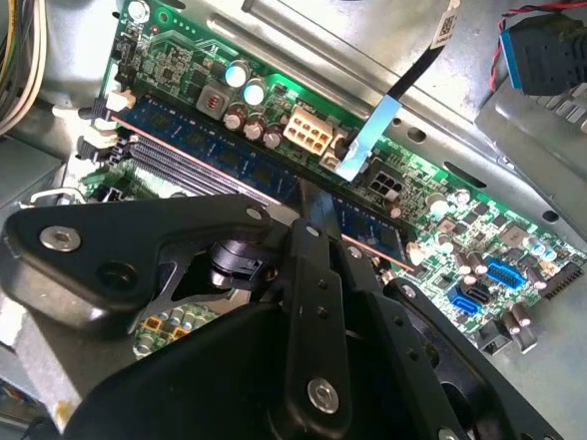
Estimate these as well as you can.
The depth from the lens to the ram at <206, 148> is 155 mm.
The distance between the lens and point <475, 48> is 163 mm.
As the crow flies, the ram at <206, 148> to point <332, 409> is 117 mm.
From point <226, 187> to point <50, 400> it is 128 mm.
